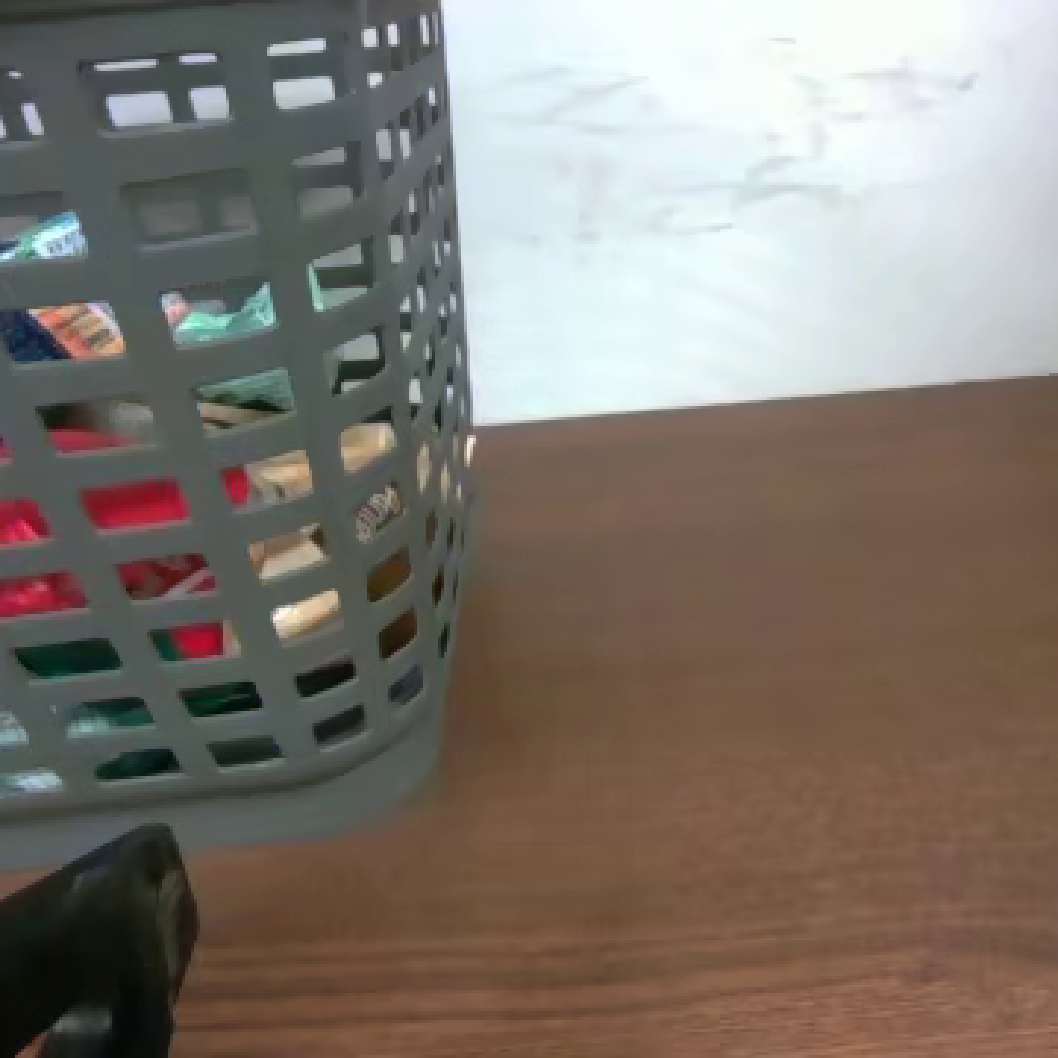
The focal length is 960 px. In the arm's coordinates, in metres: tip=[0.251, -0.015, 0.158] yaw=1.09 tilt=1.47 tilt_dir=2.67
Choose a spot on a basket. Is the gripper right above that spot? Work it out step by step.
Basket: pixel (365, 750)
Where the gripper would land: below the picture
Offset right in the picture ≈ -0.108 m
Offset up in the picture ≈ 0.166 m
Picture right, in the arm's axes = (cos(yaw), sin(yaw)) = (cos(1.09), sin(1.09)) = (0.462, 0.887)
Picture up, in the arm's axes = (-sin(yaw), cos(yaw)) = (-0.887, 0.462)
Move = offset right × picture right + offset up × picture up = -0.108 × (0.462, 0.887) + 0.166 × (-0.887, 0.462) = (-0.197, -0.019) m
Target = tip + move = (0.251, -0.015) + (-0.197, -0.019) = (0.054, -0.034) m
Length of the move = √((-0.197)² + (-0.019)²) = 0.198 m
Lined up (within 0.02 m)? 0.198 ≥ 0.02, so no
